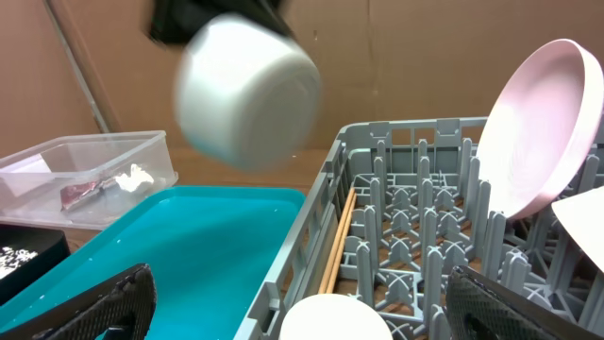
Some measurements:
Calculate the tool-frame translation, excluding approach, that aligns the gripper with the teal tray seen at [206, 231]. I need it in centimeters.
left by 13.9; down by 20.0
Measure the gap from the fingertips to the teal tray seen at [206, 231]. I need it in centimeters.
38.6
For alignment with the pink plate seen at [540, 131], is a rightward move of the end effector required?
yes
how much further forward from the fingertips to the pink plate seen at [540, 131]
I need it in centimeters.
22.4
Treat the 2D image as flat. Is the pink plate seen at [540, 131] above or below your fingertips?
above
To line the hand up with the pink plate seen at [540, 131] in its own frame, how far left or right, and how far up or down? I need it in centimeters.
right by 24.2; down by 2.2
